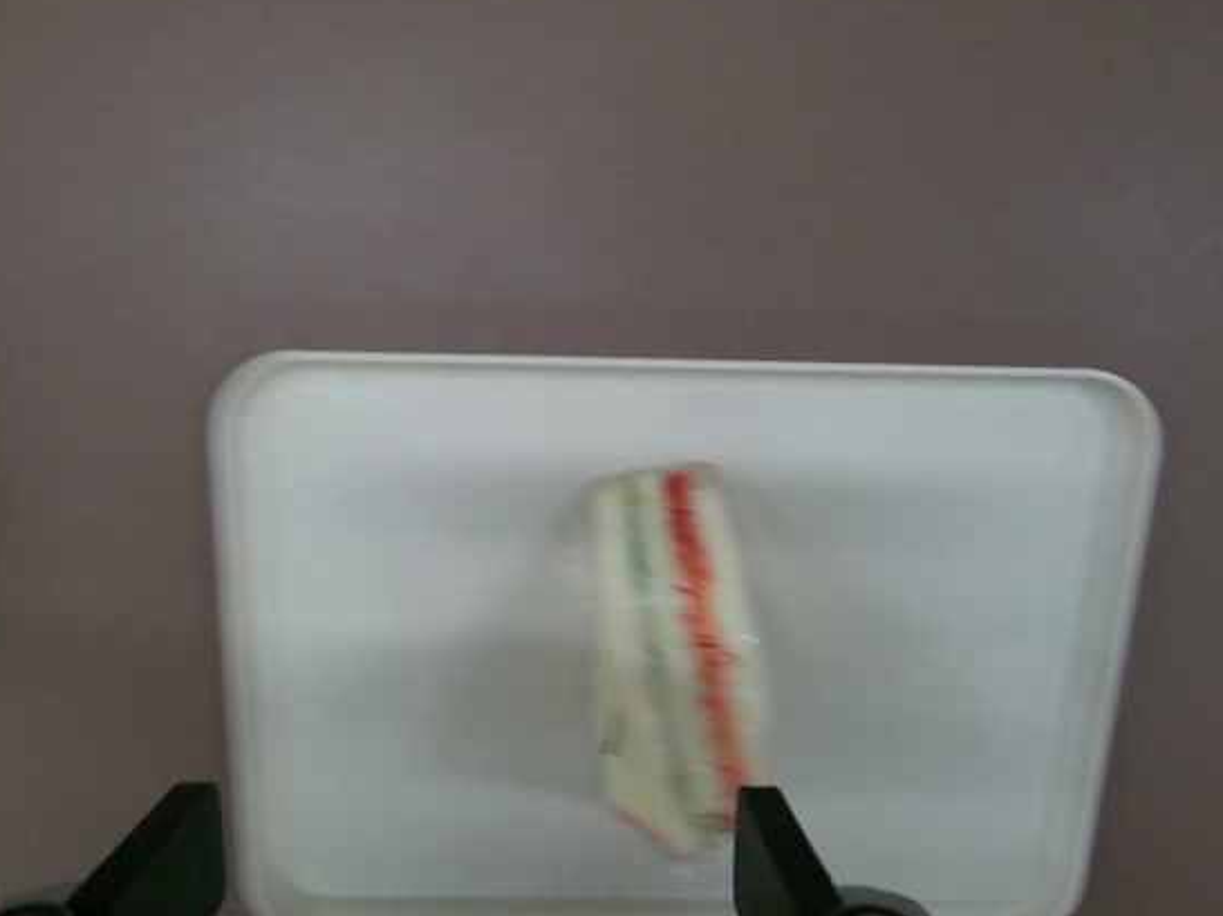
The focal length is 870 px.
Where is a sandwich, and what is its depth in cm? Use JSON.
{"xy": [670, 659], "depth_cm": 31.7}
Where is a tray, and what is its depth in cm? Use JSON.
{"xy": [388, 641], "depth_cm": 37.2}
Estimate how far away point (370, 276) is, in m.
0.34
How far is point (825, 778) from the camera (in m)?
0.39
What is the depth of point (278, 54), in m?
0.32
